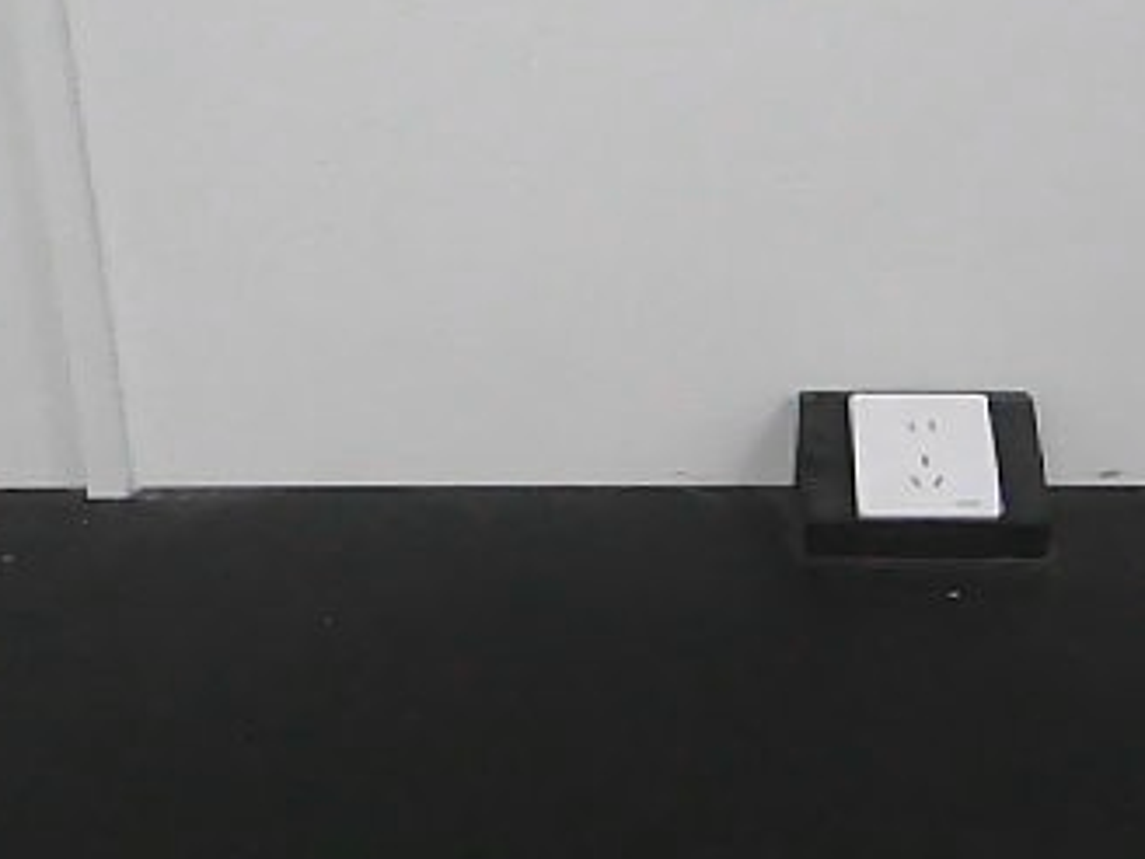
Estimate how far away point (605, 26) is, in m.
0.982
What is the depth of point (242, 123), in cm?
100.2
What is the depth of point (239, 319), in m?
1.053
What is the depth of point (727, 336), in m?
1.067
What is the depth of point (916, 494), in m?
1.018
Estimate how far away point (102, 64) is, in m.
0.991
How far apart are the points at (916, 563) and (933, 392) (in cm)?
11.6
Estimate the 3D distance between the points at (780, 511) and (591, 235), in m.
0.209
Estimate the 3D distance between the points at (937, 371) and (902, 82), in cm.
18.5
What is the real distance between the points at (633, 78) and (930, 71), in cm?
17.2
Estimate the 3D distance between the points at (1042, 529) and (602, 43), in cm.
38.4
